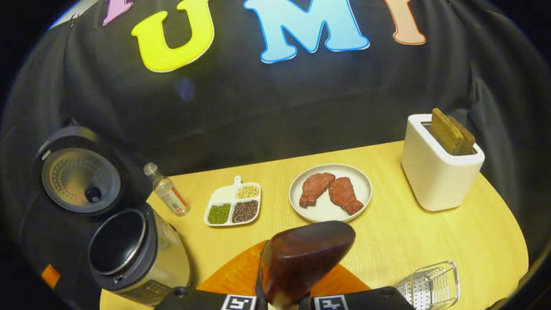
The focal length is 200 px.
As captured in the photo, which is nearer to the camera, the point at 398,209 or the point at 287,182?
the point at 398,209

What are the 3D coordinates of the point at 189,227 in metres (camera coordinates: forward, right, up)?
(0.464, -0.245, -0.227)

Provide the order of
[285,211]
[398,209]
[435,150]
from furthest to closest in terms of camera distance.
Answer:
[285,211] > [398,209] > [435,150]

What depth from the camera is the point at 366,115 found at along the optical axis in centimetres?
62.9

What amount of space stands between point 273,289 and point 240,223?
0.391m

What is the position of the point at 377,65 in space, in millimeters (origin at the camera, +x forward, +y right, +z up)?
(531, 346, 356)

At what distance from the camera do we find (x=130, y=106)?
558mm

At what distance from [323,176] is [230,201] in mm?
266

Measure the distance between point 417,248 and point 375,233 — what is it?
0.104 metres

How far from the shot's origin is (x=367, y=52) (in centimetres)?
50.8

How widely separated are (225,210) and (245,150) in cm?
28.3

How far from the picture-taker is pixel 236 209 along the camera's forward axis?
0.475 metres

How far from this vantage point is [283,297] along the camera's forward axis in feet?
0.216

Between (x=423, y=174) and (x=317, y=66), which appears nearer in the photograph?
(x=423, y=174)

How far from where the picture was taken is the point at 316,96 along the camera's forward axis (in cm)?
59.2

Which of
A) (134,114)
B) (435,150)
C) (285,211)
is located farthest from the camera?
(134,114)

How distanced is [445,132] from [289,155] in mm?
526

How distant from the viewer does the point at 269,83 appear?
570 millimetres

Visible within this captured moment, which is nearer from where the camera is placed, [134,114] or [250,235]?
[250,235]

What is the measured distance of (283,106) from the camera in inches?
24.06

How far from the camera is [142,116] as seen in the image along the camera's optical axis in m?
0.586

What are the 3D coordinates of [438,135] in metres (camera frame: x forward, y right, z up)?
(0.281, 0.326, 0.050)

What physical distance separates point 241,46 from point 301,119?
0.340 m
